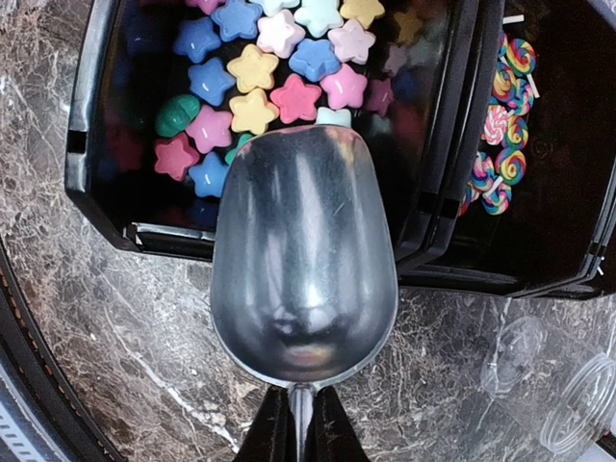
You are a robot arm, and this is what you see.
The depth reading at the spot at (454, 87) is 9.3 cm.
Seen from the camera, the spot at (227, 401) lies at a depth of 20.4 cm.
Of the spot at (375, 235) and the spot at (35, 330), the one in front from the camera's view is the spot at (375, 235).
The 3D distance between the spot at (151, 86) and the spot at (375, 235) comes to 10.7 cm.
